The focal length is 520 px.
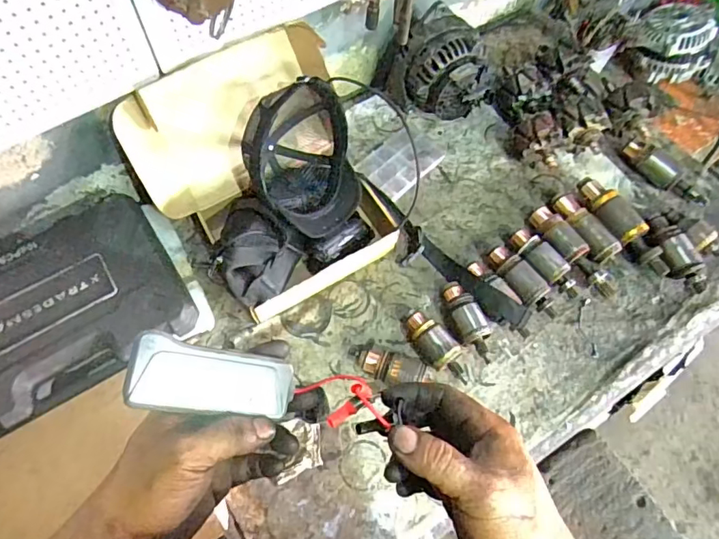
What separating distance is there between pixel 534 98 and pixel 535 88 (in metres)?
0.018

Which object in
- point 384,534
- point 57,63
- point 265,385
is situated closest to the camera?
point 265,385

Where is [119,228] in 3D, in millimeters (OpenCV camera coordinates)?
(-380, -65, 804)

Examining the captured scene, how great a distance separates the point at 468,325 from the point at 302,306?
0.869 feet

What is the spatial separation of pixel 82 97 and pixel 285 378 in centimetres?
53.7

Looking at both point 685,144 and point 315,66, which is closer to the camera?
point 315,66

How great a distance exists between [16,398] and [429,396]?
60.6 cm

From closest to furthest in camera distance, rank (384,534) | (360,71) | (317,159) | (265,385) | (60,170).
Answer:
(265,385)
(384,534)
(60,170)
(317,159)
(360,71)

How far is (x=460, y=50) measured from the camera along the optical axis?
90.9 cm

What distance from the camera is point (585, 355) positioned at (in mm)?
840

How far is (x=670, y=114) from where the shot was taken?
112.2 cm

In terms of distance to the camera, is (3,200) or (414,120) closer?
(3,200)

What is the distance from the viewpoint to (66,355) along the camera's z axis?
725 mm

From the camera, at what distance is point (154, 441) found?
1.041ft

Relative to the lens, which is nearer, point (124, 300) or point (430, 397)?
point (430, 397)

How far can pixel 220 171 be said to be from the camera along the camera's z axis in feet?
2.741

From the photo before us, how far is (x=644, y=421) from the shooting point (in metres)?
1.354

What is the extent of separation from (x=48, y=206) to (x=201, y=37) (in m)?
0.379

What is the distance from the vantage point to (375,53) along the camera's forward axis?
1.011 m

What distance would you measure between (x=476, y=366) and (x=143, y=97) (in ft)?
2.117

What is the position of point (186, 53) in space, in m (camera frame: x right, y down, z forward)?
(-0.243, -0.302, 0.713)

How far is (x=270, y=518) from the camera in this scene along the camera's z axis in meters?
0.712

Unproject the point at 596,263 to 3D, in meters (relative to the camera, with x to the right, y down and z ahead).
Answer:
(0.401, -0.010, 0.887)
